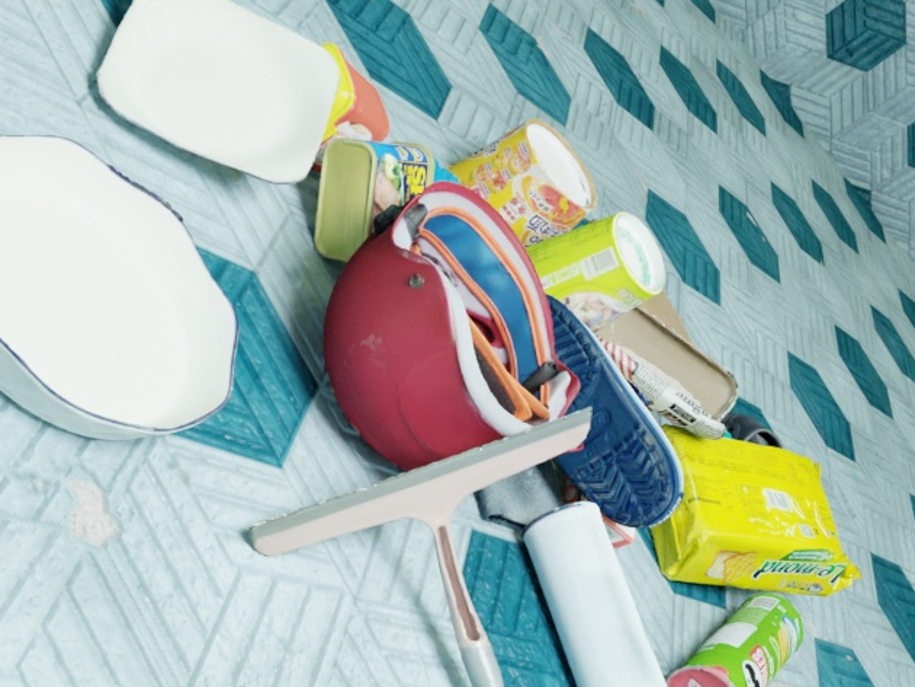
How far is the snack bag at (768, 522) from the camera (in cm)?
133.2
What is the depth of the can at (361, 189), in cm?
108.7
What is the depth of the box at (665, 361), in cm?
127.4
